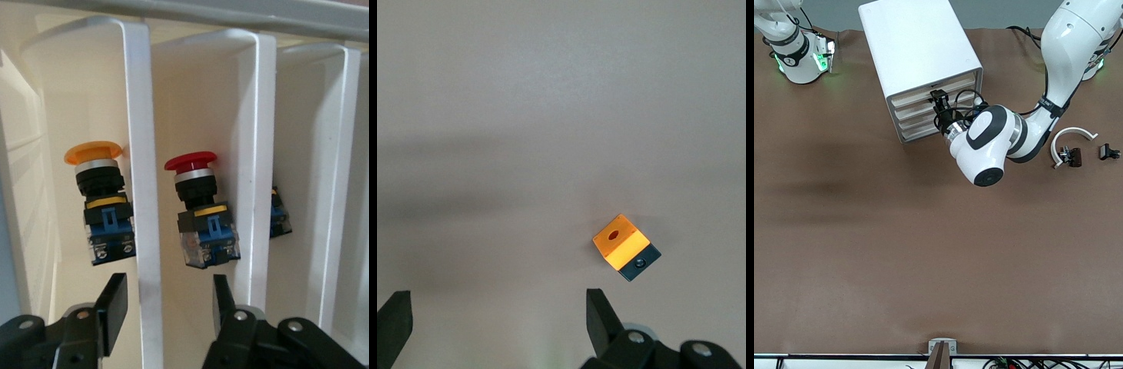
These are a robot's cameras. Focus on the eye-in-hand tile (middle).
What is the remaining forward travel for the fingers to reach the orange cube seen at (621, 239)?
317 mm
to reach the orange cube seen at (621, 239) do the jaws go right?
Yes
